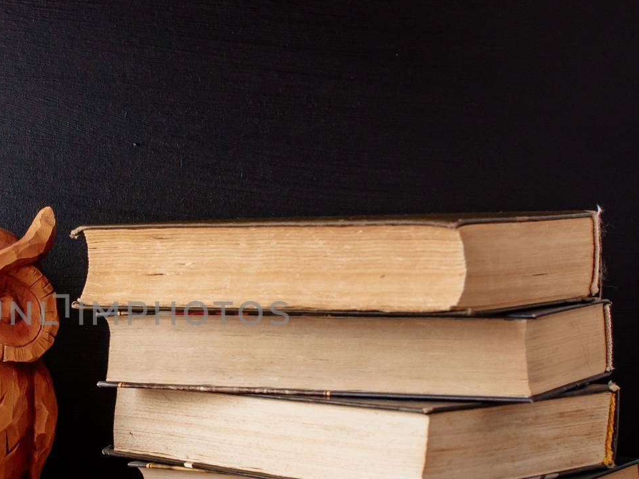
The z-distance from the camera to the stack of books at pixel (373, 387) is 566 mm.
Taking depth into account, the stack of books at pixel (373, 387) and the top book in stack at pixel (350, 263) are 57 mm apart.
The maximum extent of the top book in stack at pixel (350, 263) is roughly 226 mm.
